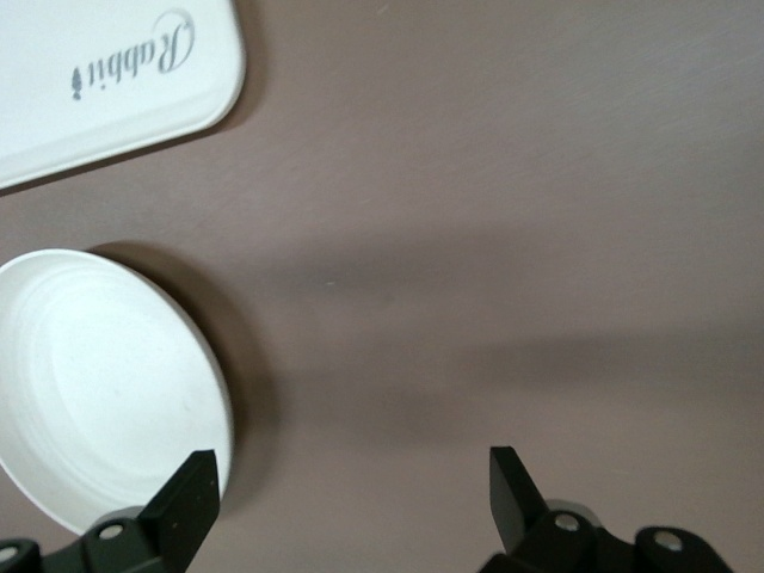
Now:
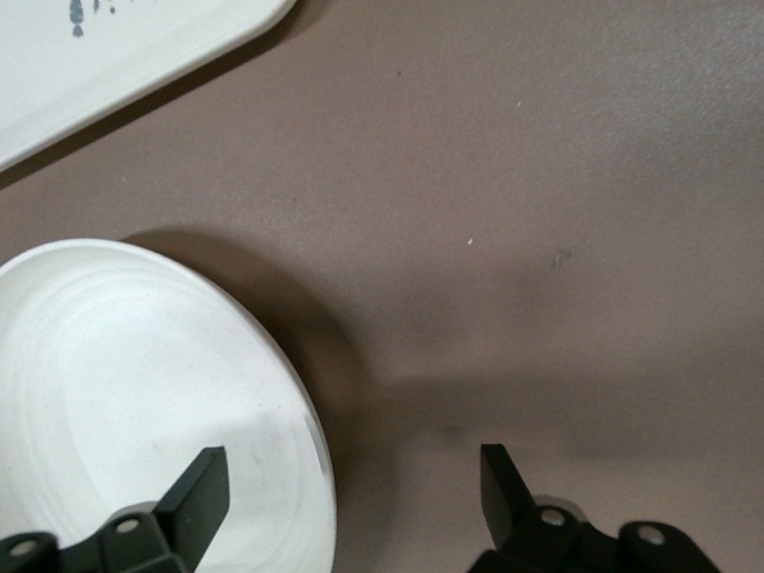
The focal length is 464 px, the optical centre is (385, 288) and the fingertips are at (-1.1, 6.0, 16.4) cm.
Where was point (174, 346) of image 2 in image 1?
[134, 325]
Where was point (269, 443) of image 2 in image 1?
[195, 397]
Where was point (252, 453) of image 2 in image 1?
[183, 403]
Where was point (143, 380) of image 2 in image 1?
[110, 345]
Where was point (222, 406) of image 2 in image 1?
[165, 370]
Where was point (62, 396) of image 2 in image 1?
[49, 350]
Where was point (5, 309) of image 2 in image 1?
[6, 292]
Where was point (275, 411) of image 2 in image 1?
[200, 377]
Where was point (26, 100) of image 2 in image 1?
[35, 137]
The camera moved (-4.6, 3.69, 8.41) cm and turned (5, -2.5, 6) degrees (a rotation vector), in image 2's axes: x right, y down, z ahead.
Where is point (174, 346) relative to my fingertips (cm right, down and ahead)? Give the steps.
In image 1: (134, 325)
Lens distortion: small
Without the rotation = (134, 325) rotated by (-5, 2.5, -6) degrees = (164, 390)
Parallax in y = 390 - 346 = 44 px
Pixels from centre = 390 - 288 = 102 px
Depth = (focal length * move down - pixels from centre * move ahead) / parallax = (464 * 3.69 - 102 * 8.41) / 44 = (1712.16 - 857.82) / 44 = 854.34 / 44 = 19.4 cm
Right of the camera = (x - centre x) * depth / focal length = (174 - 385) * 19.4 / 464 = -8.8 cm
Down from the camera = (y - centre y) * depth / focal length = (346 - 288) * 19.4 / 464 = 2.4 cm
Offset = (right, down, depth) - fingertips = (-8.8, 2.4, 19.4) - (-1.1, 6.0, 16.4) = (-7.7, -3.6, 3.0) cm
Between the fingers? no
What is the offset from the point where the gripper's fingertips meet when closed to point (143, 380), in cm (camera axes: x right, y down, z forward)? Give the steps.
In image 1: (110, 345)
Lens distortion: small
Without the rotation = (110, 345) rotated by (-5, 2.5, -6) degrees = (142, 412)
Parallax in y = 412 - 380 = 32 px
Pixels from centre = 412 - 288 = 124 px
Depth = (focal length * move down - pixels from centre * move ahead) / parallax = (464 * 3.69 - 124 * 8.41) / 32 = (1712.16 - 1042.84) / 32 = 669.32 / 32 = 20.9 cm
Right of the camera = (x - centre x) * depth / focal length = (143 - 385) * 20.9 / 464 = -10.9 cm
Down from the camera = (y - centre y) * depth / focal length = (380 - 288) * 20.9 / 464 = 4.1 cm
Offset = (right, down, depth) - fingertips = (-10.9, 4.1, 20.9) - (-1.1, 6.0, 16.4) = (-9.8, -1.9, 4.5) cm
Between the fingers? no
